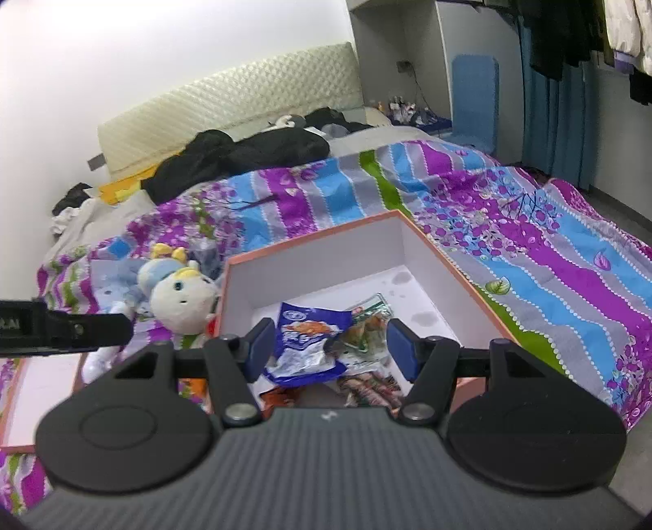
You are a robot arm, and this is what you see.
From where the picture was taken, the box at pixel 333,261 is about 53.4 cm away.
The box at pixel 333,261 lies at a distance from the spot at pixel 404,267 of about 13.7 cm.
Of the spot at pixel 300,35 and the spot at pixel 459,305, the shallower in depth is the spot at pixel 459,305.
